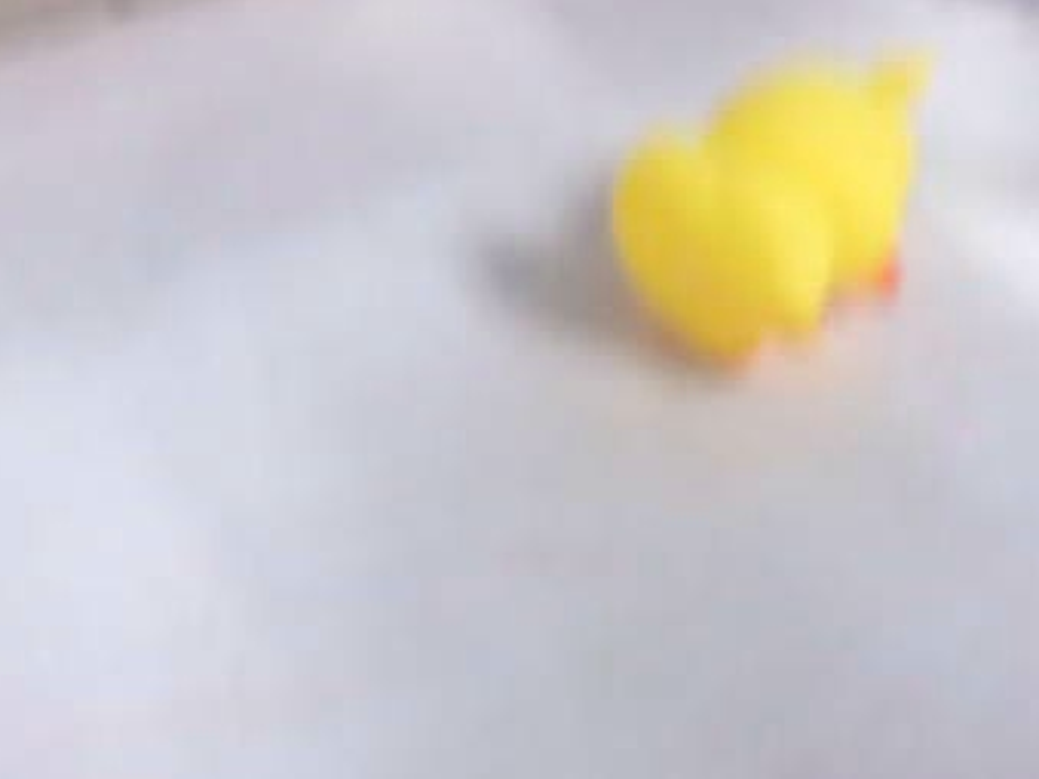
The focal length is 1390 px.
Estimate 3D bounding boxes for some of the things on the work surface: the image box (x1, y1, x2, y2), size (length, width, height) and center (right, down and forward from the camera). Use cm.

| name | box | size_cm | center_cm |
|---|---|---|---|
| yellow pikachu figurine | [613, 58, 929, 365] | [6.4, 3.3, 3.7] | [4.8, -2.7, 22.1] |

